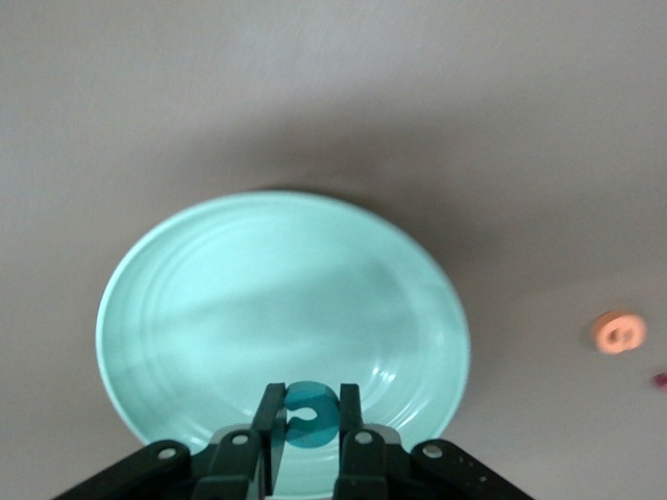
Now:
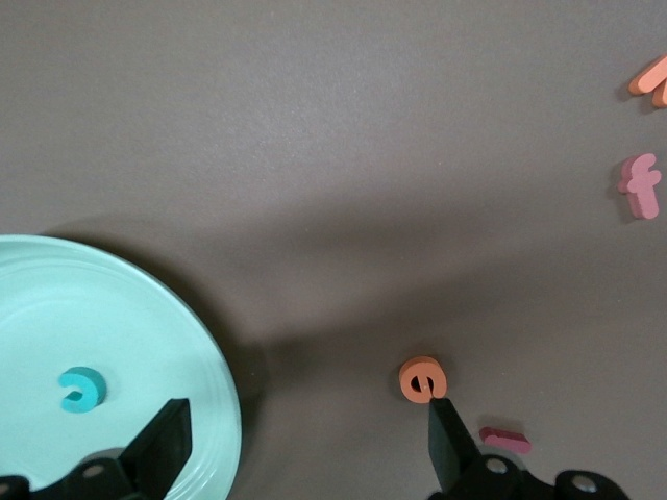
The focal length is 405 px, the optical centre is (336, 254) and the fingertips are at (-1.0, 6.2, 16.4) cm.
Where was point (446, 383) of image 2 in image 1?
[642, 336]
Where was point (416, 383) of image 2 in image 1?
[612, 336]
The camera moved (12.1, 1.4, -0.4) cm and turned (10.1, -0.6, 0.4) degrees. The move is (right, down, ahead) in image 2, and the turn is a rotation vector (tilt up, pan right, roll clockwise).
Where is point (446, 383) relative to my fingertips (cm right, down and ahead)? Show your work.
In image 1: (642, 336)
Lens distortion: small
Corrected for the turn = (642, 336) rotated by (-10.1, 0.6, -0.4) degrees = (666, 413)
Parallax in x = 666 - 446 = 220 px
Pixels from centre = 666 - 336 = 330 px
Depth = (focal length * move right - pixels from centre * move ahead) / parallax = (405 * 12.1 - 330 * (-0.4)) / 220 = (4900.5 - (-132)) / 220 = 5032.5 / 220 = 22.9 cm
Right of the camera = (x - centre x) * depth / focal length = (446 - 336) * 22.9 / 405 = 6.2 cm
Down from the camera = (y - centre y) * depth / focal length = (383 - 254) * 22.9 / 405 = 7.3 cm
Offset = (right, down, depth) - fingertips = (6.2, 7.3, 22.9) - (-1.0, 6.2, 16.4) = (7.2, 1.1, 6.5) cm
Between the fingers? no
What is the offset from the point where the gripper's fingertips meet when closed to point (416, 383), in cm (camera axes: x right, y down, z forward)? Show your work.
In image 1: (612, 336)
Lens distortion: small
Corrected for the turn = (612, 336) rotated by (-10.1, 0.6, -0.4) degrees = (634, 413)
Parallax in x = 634 - 416 = 218 px
Pixels from centre = 634 - 336 = 298 px
Depth = (focal length * move right - pixels from centre * move ahead) / parallax = (405 * 12.1 - 298 * (-0.4)) / 218 = (4900.5 - (-119.2)) / 218 = 5019.7 / 218 = 23.0 cm
Right of the camera = (x - centre x) * depth / focal length = (416 - 336) * 23.0 / 405 = 4.5 cm
Down from the camera = (y - centre y) * depth / focal length = (383 - 254) * 23.0 / 405 = 7.3 cm
Offset = (right, down, depth) - fingertips = (4.5, 7.3, 23.0) - (-1.0, 6.2, 16.4) = (5.5, 1.1, 6.6) cm
Between the fingers? no
